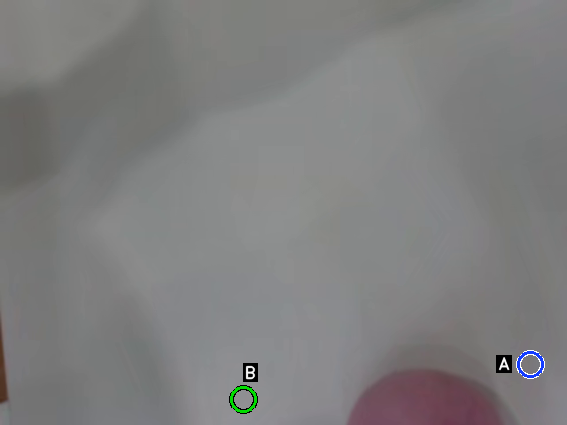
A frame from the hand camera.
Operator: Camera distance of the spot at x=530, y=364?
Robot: I'd estimate 8.7 inches.
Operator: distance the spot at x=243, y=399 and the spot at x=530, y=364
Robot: About 4.8 inches, straight-line.
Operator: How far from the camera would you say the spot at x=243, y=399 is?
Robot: Close to 9.5 inches.
